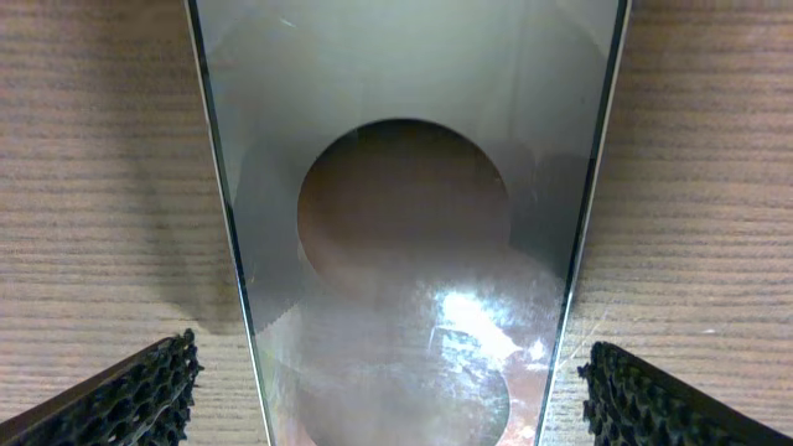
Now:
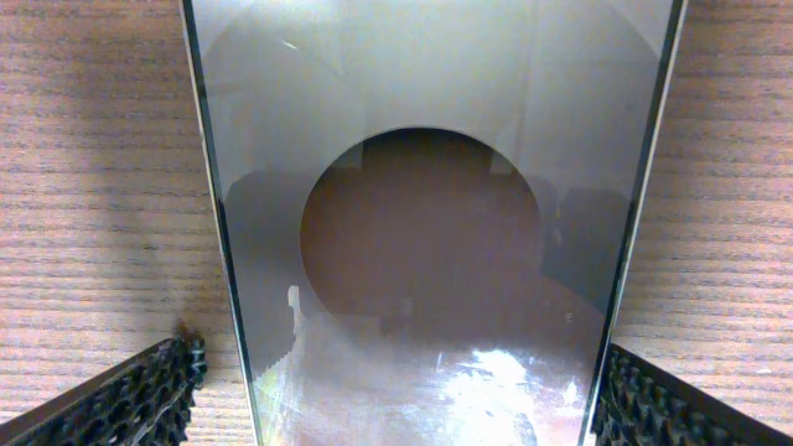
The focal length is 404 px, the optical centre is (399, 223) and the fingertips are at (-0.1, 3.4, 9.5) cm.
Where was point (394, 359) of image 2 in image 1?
[382, 325]
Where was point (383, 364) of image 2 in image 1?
[372, 329]
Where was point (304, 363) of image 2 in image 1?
[302, 328]
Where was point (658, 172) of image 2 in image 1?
[612, 157]
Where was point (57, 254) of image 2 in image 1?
[77, 234]
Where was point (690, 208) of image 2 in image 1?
[641, 188]
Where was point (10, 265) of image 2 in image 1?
[34, 244]
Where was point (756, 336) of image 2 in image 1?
[702, 300]
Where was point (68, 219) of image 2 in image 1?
[87, 202]
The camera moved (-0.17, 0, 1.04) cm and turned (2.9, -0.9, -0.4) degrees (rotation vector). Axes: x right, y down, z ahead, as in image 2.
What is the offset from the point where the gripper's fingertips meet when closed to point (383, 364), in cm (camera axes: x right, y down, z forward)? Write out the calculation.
In image 1: (372, 329)
Lens distortion: small, but the shift is too small to rely on once the turn is undone
Depth: about 8.7 cm
Right of the camera = (x - centre x) * depth / focal length = (383 - 399) * 8.7 / 404 = -0.3 cm
Down from the camera = (y - centre y) * depth / focal length = (364 - 223) * 8.7 / 404 = 3.0 cm
Offset = (right, down, depth) - fingertips = (-0.3, 3.0, 8.7) - (-0.1, 3.4, 9.5) = (-0.2, -0.4, -0.8) cm
Between the fingers? yes
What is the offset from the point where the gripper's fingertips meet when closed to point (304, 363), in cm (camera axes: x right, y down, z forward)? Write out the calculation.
In image 1: (302, 328)
Lens distortion: small
Corrected for the turn = (302, 328) rotated by (-2.9, 0.9, 0.4) degrees = (307, 349)
Shift in y = 349 - 363 = -14 px
Pixels from centre = 349 - 223 = 126 px
Depth = (focal length * move down - pixels from centre * move ahead) / shift = (404 * 0 - 126 * 1.04) / (-14) = (0 - 131.04) / (-14) = -131.04 / (-14) = 9.4 cm
Right of the camera = (x - centre x) * depth / focal length = (304 - 399) * 9.4 / 404 = -2.2 cm
Down from the camera = (y - centre y) * depth / focal length = (363 - 223) * 9.4 / 404 = 3.3 cm
Offset = (right, down, depth) - fingertips = (-2.2, 3.3, 9.4) - (-0.1, 3.4, 9.5) = (-2.1, -0.1, -0.1) cm
Between the fingers? maybe
